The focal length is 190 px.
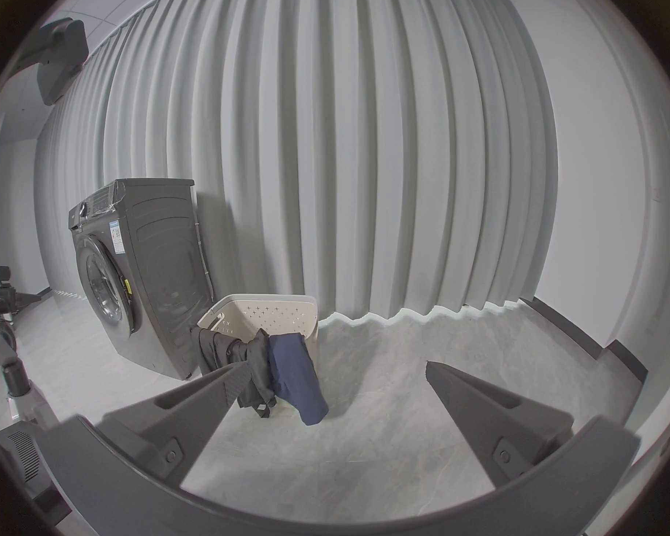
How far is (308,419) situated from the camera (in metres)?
0.453

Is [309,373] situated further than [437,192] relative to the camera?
No

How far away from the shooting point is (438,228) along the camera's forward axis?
906mm

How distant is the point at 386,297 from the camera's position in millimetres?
1043

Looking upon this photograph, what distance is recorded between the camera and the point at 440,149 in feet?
2.529

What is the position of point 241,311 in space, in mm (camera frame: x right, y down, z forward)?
(-379, 177, 712)

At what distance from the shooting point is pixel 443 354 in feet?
2.628

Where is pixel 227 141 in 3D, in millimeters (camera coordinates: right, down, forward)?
(-540, -641, 769)

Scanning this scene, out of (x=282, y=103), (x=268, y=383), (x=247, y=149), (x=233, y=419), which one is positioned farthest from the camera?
(x=247, y=149)

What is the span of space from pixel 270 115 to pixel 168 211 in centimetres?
63.3

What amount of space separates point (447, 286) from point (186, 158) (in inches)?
67.50

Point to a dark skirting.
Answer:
[579, 333]

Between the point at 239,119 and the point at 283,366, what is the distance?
107.7 centimetres

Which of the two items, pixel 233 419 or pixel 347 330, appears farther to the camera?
pixel 347 330

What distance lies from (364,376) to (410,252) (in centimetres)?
68.1

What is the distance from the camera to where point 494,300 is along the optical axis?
108.5 centimetres

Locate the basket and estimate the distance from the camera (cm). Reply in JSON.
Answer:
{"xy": [264, 313], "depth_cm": 71.5}

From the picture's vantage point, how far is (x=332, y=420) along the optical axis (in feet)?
1.792

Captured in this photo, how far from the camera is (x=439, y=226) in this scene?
2.952 feet
